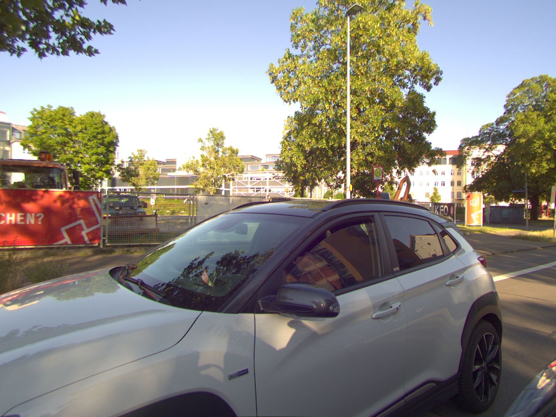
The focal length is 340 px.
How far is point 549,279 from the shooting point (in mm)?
7851

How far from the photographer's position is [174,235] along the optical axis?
108 inches

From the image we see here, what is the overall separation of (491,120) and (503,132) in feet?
9.44

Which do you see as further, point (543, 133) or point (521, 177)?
point (521, 177)

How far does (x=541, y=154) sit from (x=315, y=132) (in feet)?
53.9

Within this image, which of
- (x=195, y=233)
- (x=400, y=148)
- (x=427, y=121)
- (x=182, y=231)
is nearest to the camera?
(x=195, y=233)

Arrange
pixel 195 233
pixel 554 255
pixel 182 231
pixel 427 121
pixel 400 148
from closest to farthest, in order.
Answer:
pixel 195 233 → pixel 182 231 → pixel 554 255 → pixel 427 121 → pixel 400 148

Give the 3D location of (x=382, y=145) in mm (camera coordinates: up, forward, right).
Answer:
(2696, 15390, 4628)

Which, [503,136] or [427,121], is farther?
[503,136]

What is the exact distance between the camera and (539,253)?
12912mm

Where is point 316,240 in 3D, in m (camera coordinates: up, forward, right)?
(-0.32, 3.67, 0.40)

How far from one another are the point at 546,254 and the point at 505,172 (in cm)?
3185

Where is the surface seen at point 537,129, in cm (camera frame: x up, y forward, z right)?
(469, 2173, 1604)

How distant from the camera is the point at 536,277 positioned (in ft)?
26.6

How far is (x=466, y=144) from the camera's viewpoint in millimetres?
39732

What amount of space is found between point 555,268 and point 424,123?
7.42m

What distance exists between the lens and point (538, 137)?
20.5 m

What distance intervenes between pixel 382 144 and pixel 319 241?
12709mm

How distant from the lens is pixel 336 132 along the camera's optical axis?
1706cm

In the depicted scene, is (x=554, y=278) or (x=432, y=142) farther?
(x=432, y=142)

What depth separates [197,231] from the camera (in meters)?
2.49

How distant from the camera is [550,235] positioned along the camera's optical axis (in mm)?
19180

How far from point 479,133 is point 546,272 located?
3664cm
